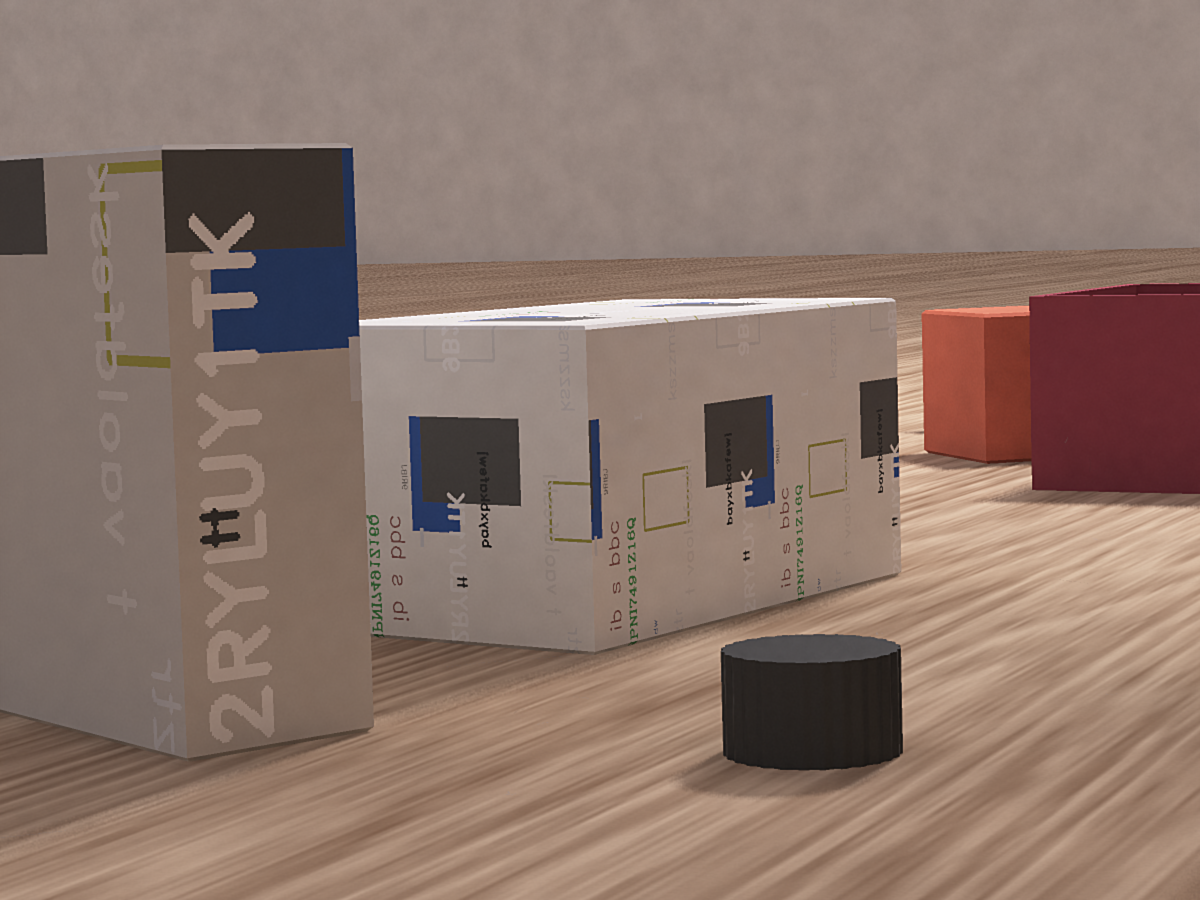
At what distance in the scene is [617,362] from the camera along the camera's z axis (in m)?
0.53

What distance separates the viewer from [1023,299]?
229.1 cm

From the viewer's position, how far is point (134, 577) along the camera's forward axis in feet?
1.46

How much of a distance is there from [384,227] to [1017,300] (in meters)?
2.65

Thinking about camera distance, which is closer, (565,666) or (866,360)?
(565,666)

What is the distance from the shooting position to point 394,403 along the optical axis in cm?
55.1

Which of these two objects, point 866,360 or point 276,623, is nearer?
point 276,623

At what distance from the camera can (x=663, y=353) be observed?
0.55 meters

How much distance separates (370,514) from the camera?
1.828ft

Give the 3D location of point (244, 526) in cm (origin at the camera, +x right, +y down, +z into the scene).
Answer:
(-5.7, 1.2, 44.0)

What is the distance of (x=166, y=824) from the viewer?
1.287 feet

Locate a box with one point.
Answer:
(625, 466)

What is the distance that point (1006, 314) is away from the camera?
34.82 inches

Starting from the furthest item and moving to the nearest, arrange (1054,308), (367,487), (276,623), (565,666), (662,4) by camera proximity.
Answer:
(662,4) → (1054,308) → (367,487) → (565,666) → (276,623)

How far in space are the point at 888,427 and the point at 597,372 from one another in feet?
0.39

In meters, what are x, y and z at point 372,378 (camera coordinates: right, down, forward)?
(-0.046, -0.014, 0.554)

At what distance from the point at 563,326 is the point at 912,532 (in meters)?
0.21

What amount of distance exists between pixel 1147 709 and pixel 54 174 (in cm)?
20.1
